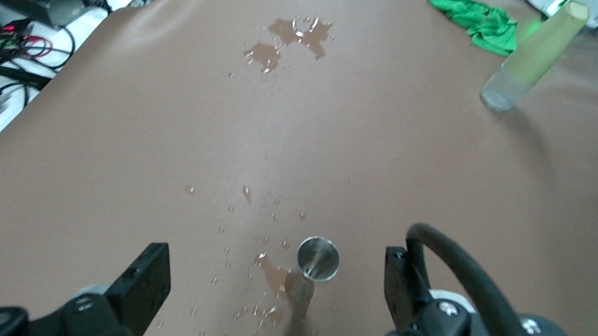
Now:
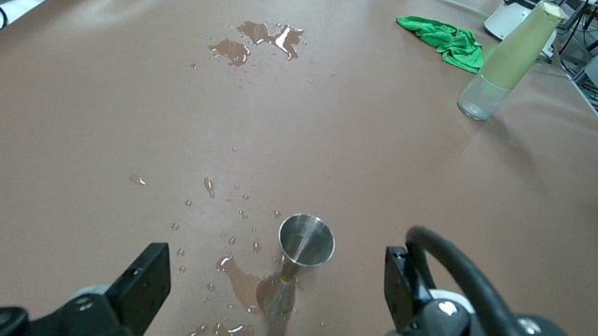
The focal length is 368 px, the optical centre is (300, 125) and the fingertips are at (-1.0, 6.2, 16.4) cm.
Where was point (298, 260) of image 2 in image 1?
[310, 274]
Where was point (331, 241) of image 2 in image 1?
[337, 259]
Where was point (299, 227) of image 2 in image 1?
[313, 245]
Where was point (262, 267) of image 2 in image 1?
[289, 262]
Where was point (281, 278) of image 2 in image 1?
[302, 278]
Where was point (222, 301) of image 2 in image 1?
[258, 289]
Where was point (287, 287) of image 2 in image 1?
[306, 283]
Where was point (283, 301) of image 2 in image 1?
[305, 291]
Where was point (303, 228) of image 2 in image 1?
[317, 246]
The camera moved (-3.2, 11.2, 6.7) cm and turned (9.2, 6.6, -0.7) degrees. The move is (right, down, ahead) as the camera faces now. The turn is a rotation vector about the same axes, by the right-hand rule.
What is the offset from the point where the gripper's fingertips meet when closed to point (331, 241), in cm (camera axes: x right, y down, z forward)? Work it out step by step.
Match in image 1: (337, 259)
Lens distortion: small
With the camera's turn undone = (337, 259) rotated by (-9.2, -6.6, 0.7) degrees = (293, 330)
Disparity in y = 330 - 241 = 89 px
Pixels from centre = 330 - 125 = 205 px
Depth = (focal length * move down - pixels from centre * move ahead) / disparity = (368 * 11.2 - 205 * 6.7) / 89 = (4121.6 - 1373.5) / 89 = 2748.1 / 89 = 30.9 cm
Right of the camera = (x - centre x) * depth / focal length = (331 - 300) * 30.9 / 368 = 2.6 cm
Down from the camera = (y - centre y) * depth / focal length = (241 - 125) * 30.9 / 368 = 9.7 cm
Offset = (right, down, depth) - fingertips = (2.6, 9.7, 30.9) - (-1.0, 6.2, 16.4) = (3.6, 3.5, 14.5) cm
Would closing now pinch that exact spot? no
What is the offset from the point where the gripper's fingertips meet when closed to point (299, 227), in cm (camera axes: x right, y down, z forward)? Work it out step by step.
Match in image 1: (313, 245)
Lens distortion: small
With the camera's turn undone = (313, 245) rotated by (-9.2, -6.6, 0.7) degrees = (268, 315)
Disparity in y = 315 - 227 = 88 px
Pixels from centre = 315 - 125 = 190 px
Depth = (focal length * move down - pixels from centre * move ahead) / disparity = (368 * 11.2 - 190 * 6.7) / 88 = (4121.6 - 1273) / 88 = 2848.6 / 88 = 32.4 cm
Right of the camera = (x - centre x) * depth / focal length = (299 - 300) * 32.4 / 368 = -0.1 cm
Down from the camera = (y - centre y) * depth / focal length = (227 - 125) * 32.4 / 368 = 9.0 cm
Offset = (right, down, depth) - fingertips = (-0.1, 9.0, 32.4) - (-1.0, 6.2, 16.4) = (0.9, 2.8, 16.0) cm
Would closing now pinch that exact spot? no
